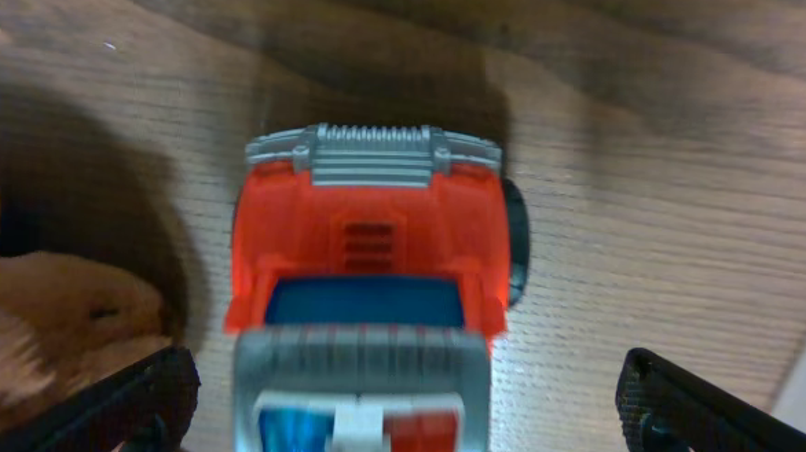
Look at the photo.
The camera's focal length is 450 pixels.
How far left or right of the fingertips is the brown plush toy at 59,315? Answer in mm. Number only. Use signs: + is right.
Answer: -75
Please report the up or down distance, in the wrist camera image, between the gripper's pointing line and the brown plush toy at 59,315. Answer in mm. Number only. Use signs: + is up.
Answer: 8
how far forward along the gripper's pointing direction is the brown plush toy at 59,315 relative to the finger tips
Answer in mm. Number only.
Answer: 8
